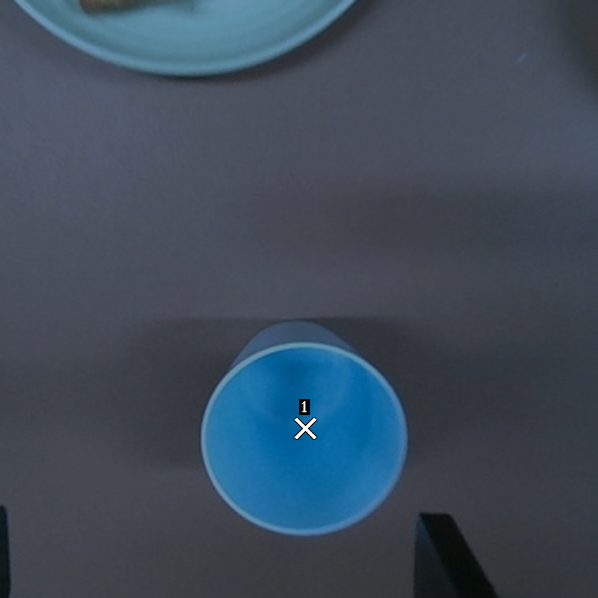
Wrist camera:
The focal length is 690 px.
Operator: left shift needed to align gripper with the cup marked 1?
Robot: nope
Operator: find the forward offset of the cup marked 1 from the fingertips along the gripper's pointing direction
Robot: 177 mm
